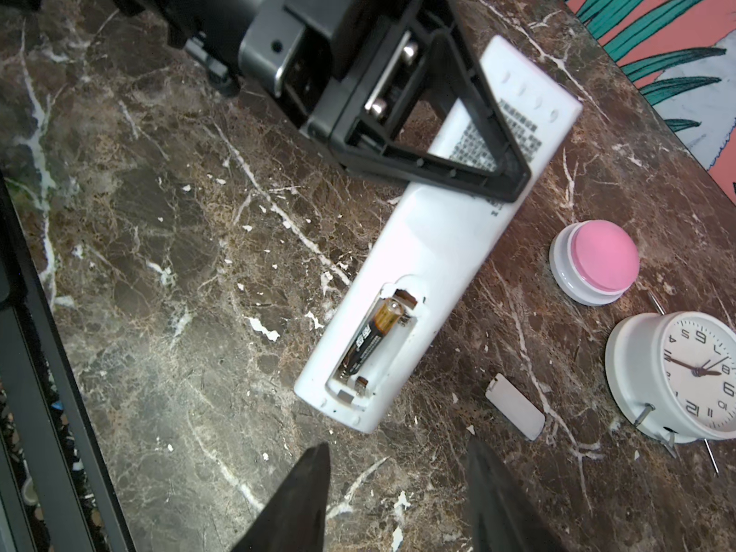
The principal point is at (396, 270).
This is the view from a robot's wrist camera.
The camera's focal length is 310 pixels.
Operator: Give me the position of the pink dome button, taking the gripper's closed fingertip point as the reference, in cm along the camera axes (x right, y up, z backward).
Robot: [20.8, 8.2, -21.5]
